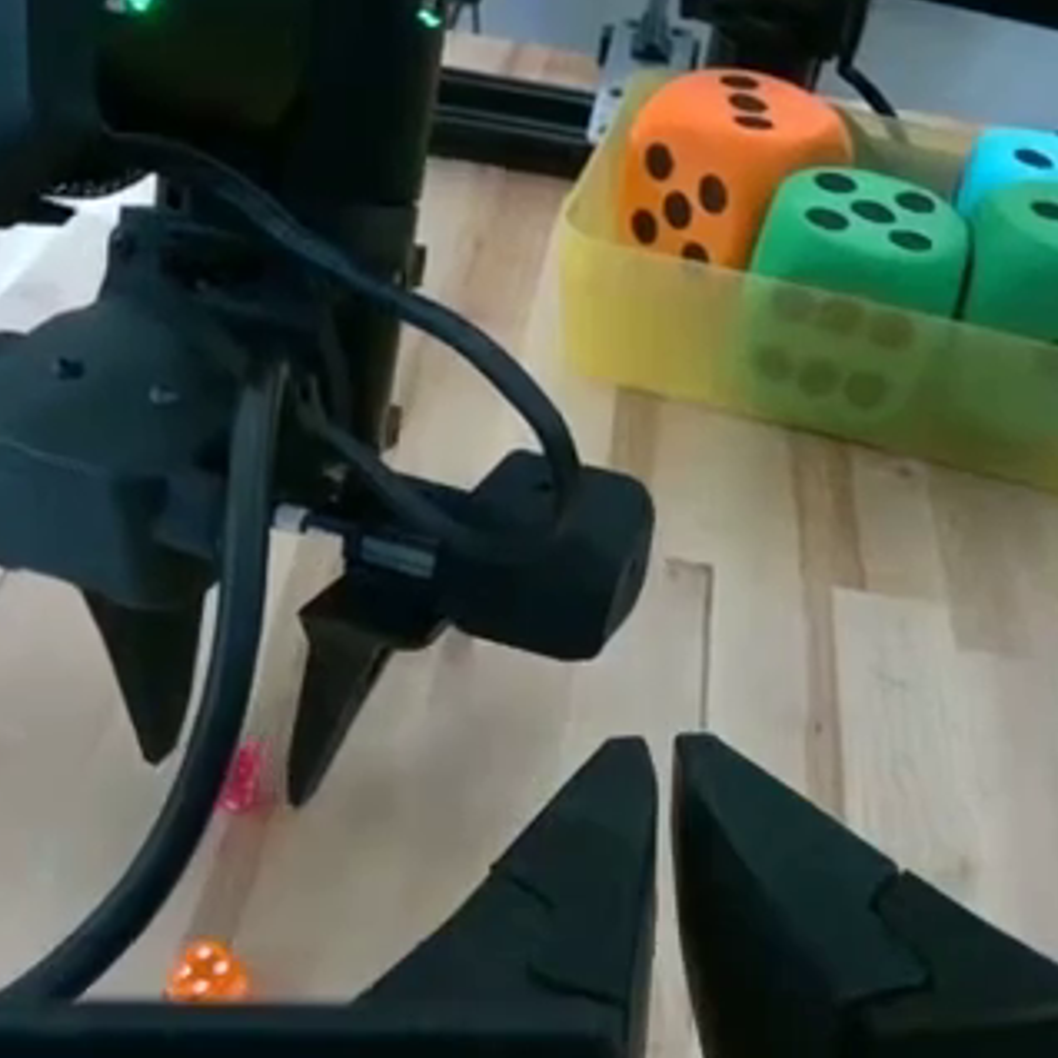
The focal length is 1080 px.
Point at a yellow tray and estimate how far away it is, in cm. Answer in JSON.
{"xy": [1019, 410], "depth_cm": 42.1}
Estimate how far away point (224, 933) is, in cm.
27.7
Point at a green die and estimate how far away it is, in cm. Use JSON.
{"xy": [866, 244], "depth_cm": 40.3}
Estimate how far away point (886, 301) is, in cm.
40.7
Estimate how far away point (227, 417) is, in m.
0.191
